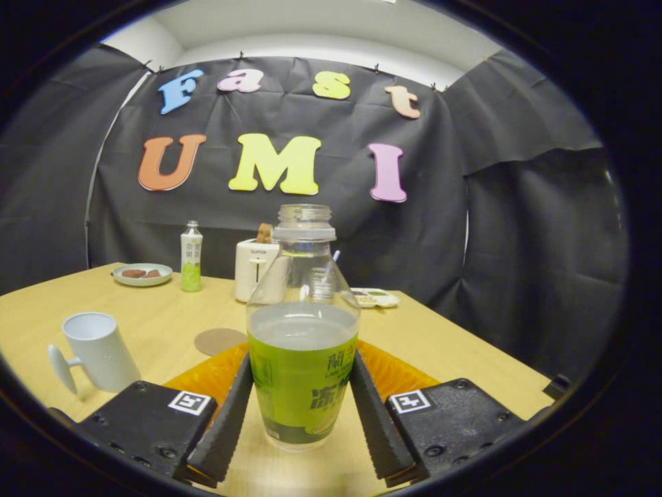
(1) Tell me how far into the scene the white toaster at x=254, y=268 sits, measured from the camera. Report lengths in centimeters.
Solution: About 47.8 centimeters
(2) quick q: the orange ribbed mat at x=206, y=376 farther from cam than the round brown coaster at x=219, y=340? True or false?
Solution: False
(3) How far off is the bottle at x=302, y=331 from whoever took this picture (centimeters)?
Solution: About 9.1 centimeters
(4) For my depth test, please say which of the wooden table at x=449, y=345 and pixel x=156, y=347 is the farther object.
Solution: The wooden table at x=449, y=345
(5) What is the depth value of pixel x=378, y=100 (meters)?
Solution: About 0.861 meters
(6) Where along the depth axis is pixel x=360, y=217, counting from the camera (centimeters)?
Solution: About 82.9 centimeters
